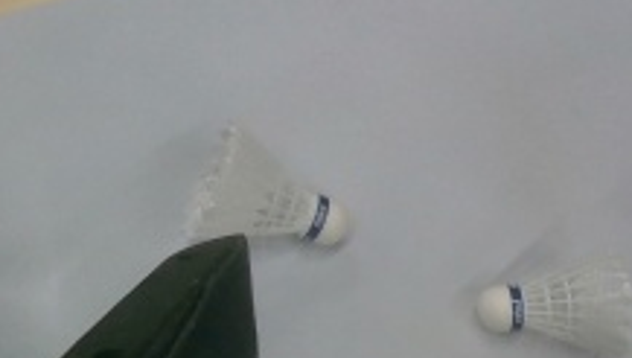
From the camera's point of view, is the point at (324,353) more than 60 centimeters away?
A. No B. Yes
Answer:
A
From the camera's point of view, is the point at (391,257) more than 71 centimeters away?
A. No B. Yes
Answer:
A
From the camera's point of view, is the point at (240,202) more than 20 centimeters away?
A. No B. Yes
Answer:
B
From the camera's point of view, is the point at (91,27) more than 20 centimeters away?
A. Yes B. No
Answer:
A
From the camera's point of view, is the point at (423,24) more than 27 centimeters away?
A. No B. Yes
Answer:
B
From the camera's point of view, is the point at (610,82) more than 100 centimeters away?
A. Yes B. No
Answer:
B
